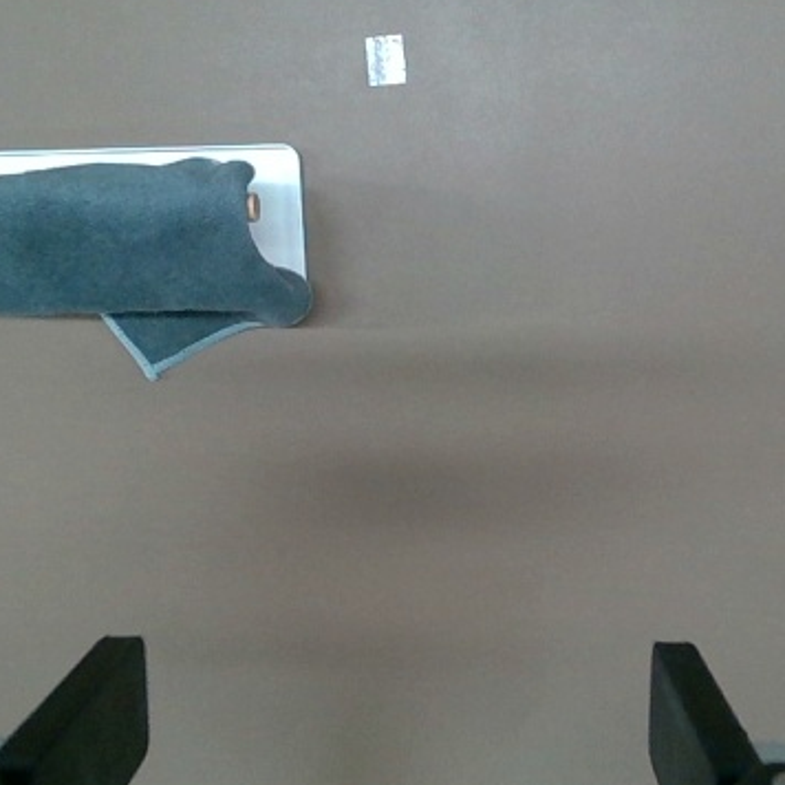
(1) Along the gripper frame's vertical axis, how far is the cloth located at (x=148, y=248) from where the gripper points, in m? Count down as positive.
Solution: -0.082
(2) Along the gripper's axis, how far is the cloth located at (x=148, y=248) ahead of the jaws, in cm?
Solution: 28.2
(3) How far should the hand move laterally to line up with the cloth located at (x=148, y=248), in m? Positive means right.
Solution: -0.148
